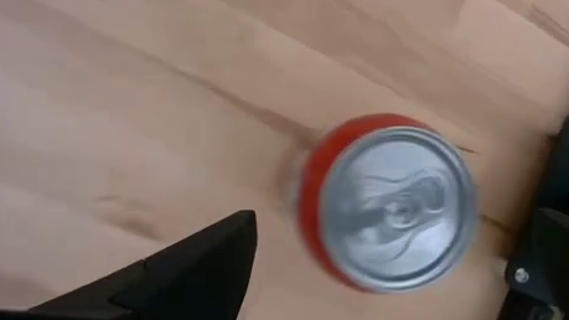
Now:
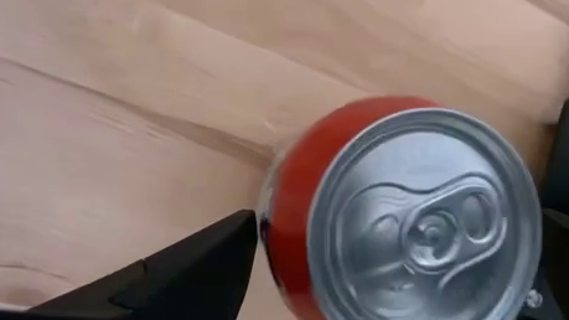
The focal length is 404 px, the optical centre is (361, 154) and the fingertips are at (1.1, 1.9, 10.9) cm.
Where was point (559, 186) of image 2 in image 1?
[553, 189]
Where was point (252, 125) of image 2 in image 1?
[302, 112]
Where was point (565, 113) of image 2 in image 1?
[565, 127]
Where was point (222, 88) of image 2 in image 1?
[285, 82]
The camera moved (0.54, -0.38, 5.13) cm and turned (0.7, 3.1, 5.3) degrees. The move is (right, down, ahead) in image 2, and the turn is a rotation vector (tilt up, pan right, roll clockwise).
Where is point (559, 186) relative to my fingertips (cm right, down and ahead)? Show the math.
Match in image 1: (553, 189)
Lens distortion: small
With the camera's turn undone = (553, 189) rotated by (-0.7, -3.1, -5.3) degrees = (530, 177)
Shift in x = 530 − 559 = -29 px
Pixels from centre = 530 − 361 = 169 px
Depth = (focal length × move right − pixels from centre × move ahead) ÷ shift = (404 × 0.54 − 169 × 5.13) ÷ (-29) = (218.16 − 866.97) ÷ (-29) = -648.81 ÷ (-29) = 22.4 cm
Right of the camera = (x − centre x) × depth ÷ focal length = (559 − 361) × 22.4 ÷ 404 = 11.0 cm
Down from the camera = (y − centre y) × depth ÷ focal length = (186 − 154) × 22.4 ÷ 404 = 1.8 cm
From the fingertips = (right, down, depth) − fingertips = (11.0, 1.8, 22.4) − (1.1, 1.9, 10.9) = (9.9, -0.1, 11.5) cm
Between the fingers? no
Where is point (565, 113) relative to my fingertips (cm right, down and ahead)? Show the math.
Match in image 1: (565, 127)
Lens distortion: small
With the camera's turn undone = (565, 127) rotated by (-0.7, -3.1, -5.3) degrees = (535, 115)
Shift in x = 535 − 565 = -30 px
Pixels from centre = 535 − 361 = 174 px
Depth = (focal length × move right − pixels from centre × move ahead) ÷ shift = (404 × 0.54 − 174 × 5.13) ÷ (-30) = (218.16 − 892.62) ÷ (-30) = -674.46 ÷ (-30) = 22.5 cm
Right of the camera = (x − centre x) × depth ÷ focal length = (565 − 361) × 22.5 ÷ 404 = 11.4 cm
Down from the camera = (y − centre y) × depth ÷ focal length = (113 − 154) × 22.5 ÷ 404 = -2.3 cm
From the fingertips = (right, down, depth) − fingertips = (11.4, -2.3, 22.5) − (1.1, 1.9, 10.9) = (10.3, -4.2, 11.6) cm
Between the fingers? no
